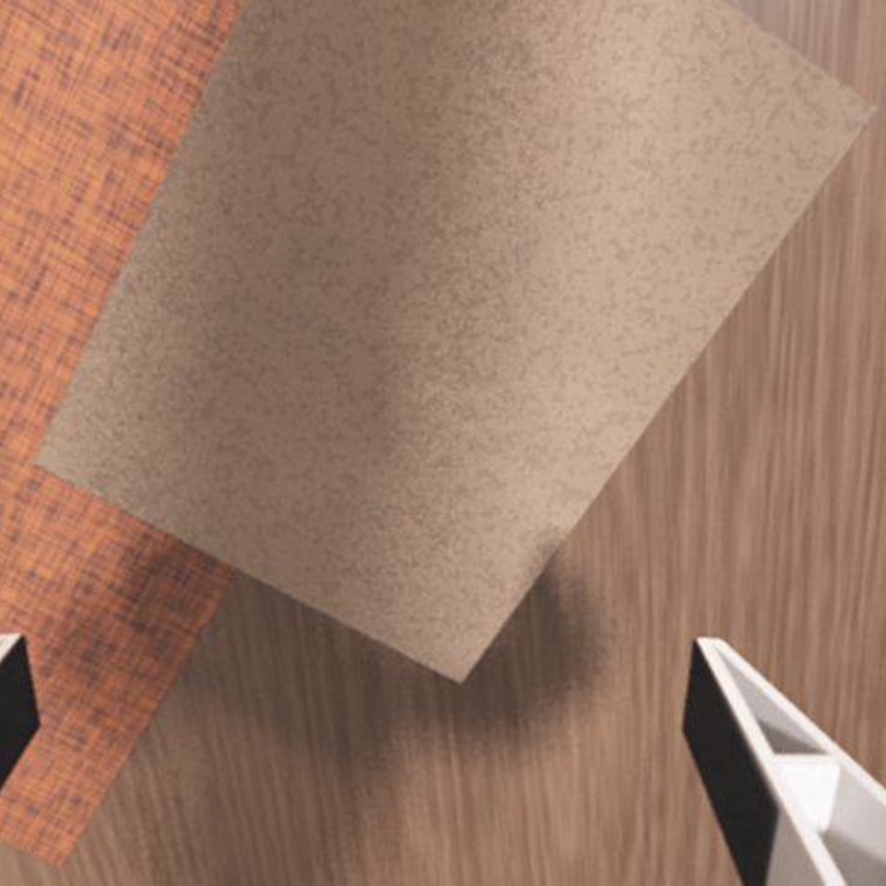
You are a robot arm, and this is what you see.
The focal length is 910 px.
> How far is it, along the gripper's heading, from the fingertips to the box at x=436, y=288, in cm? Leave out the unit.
11.9
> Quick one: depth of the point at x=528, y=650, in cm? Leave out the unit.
34.5
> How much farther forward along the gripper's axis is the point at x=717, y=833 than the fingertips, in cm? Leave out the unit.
18.2
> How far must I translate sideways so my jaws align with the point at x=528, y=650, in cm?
4.7 right
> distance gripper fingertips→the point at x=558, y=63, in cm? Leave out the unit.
15.1
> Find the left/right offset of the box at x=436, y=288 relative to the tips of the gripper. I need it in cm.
1.1 right
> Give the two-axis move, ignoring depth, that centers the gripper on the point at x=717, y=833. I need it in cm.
12.8 right, 20.6 down
